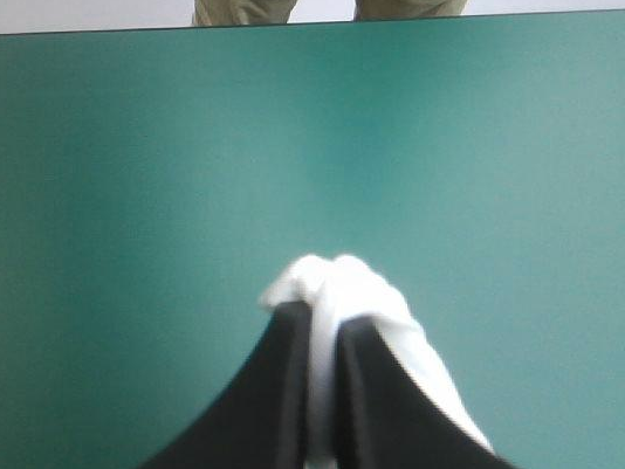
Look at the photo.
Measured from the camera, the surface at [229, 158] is 34.1cm away.
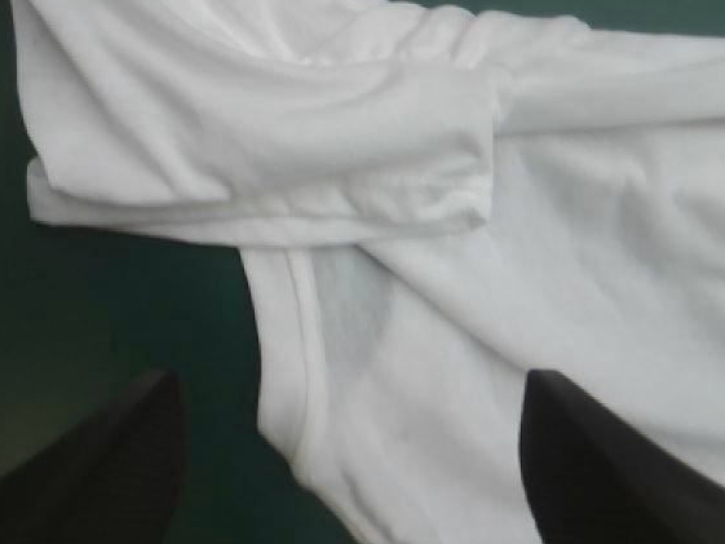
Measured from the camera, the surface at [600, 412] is 10.0cm away.
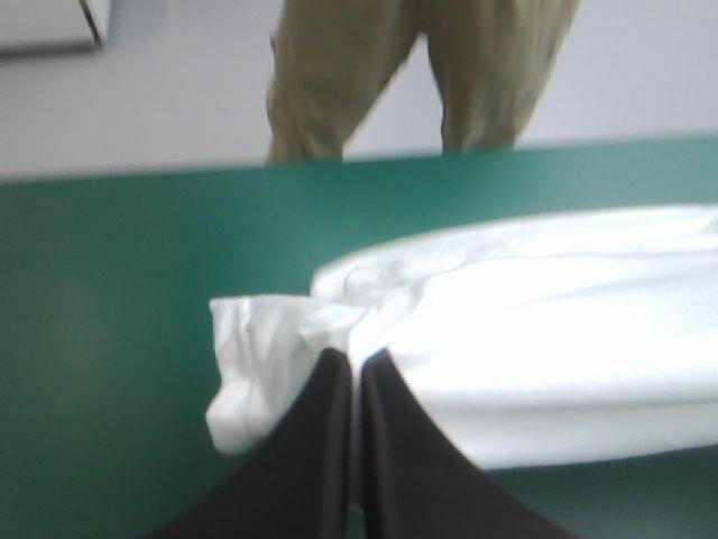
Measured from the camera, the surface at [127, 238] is 44.2cm away.
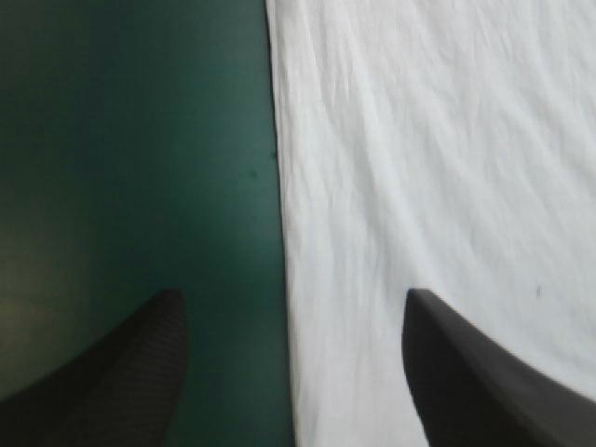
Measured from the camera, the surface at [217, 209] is 22.1cm away.
